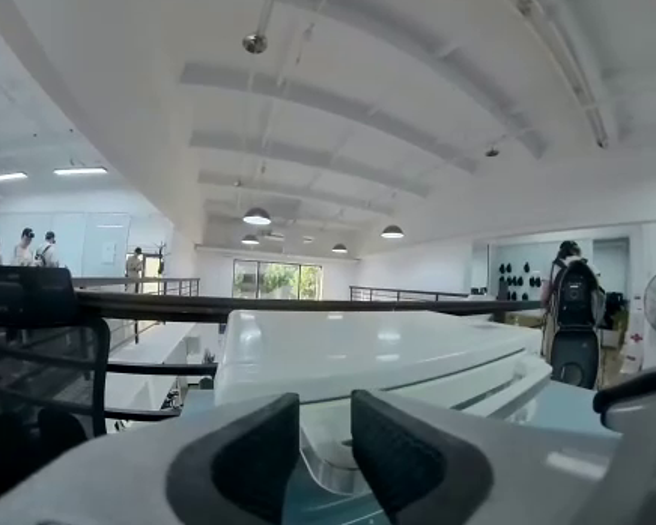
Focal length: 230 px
<question>farther from camera: pixel x=495, y=193 than pixel x=458, y=194?
[A] Yes [B] No</question>
<answer>B</answer>
<question>farther from camera: pixel x=330, y=393 than pixel x=470, y=352?
[A] Yes [B] No</question>
<answer>B</answer>
<question>farther from camera: pixel x=250, y=200 than pixel x=423, y=418?
[A] No [B] Yes</question>
<answer>B</answer>
<question>Length of the straight line joining pixel x=212, y=106 and pixel x=458, y=194?
[A] 1.55 metres [B] 5.03 metres [C] 2.79 metres</question>
<answer>B</answer>
<question>How far is pixel x=212, y=106 from where the picture was taken?
[A] 5.30 metres [B] 2.95 metres</question>
<answer>B</answer>
